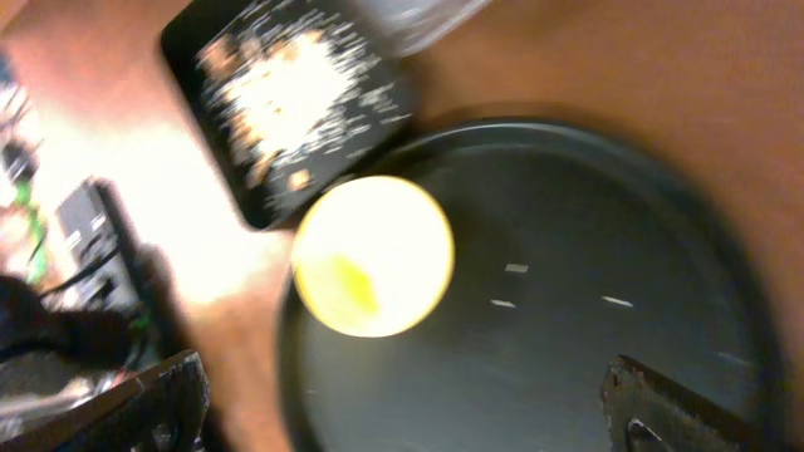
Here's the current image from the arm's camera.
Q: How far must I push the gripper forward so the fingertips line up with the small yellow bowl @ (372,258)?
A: roughly 23.5 cm
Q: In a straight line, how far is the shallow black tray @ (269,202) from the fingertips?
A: roughly 33.5 cm
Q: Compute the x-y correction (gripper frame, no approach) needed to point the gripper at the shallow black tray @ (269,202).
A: 12.8 cm left / 7.5 cm down
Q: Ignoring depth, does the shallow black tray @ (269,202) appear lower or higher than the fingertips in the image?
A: higher
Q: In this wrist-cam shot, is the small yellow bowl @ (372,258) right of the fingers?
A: no
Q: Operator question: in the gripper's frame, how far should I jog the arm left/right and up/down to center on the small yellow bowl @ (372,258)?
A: 2.4 cm left / 10.0 cm down
